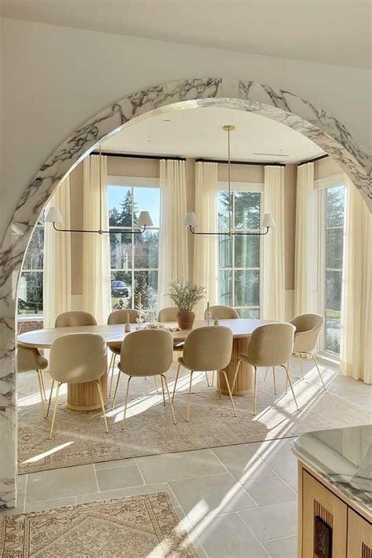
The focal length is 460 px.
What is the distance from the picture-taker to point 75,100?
287cm

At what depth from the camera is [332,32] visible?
2.92 m

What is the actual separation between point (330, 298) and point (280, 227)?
1.31 meters

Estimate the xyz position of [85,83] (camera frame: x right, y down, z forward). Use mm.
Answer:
(-628, -1217, 2885)

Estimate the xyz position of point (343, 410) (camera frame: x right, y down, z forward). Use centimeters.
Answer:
(155, 129, 456)

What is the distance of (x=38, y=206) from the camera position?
2803mm

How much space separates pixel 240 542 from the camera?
2.44 metres

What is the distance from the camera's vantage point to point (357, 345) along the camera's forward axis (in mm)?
5754

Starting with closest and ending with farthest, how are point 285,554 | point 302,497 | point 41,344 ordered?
point 302,497 → point 285,554 → point 41,344

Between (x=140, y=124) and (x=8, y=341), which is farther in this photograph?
(x=140, y=124)

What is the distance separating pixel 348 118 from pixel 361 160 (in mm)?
329

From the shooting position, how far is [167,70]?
3.03m

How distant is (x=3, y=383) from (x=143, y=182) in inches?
174

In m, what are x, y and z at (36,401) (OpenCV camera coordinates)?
(-1.58, 1.29, 4.88)

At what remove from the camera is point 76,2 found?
8.32 feet

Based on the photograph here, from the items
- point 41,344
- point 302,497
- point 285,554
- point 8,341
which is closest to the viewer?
point 302,497

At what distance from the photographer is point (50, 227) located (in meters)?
6.15

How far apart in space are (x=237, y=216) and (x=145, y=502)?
16.5ft

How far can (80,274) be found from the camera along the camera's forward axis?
6.44 m

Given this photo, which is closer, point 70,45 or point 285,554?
point 285,554

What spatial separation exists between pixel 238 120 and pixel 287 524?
12.9 ft

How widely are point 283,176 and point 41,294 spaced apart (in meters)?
4.03

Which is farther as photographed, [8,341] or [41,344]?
[41,344]
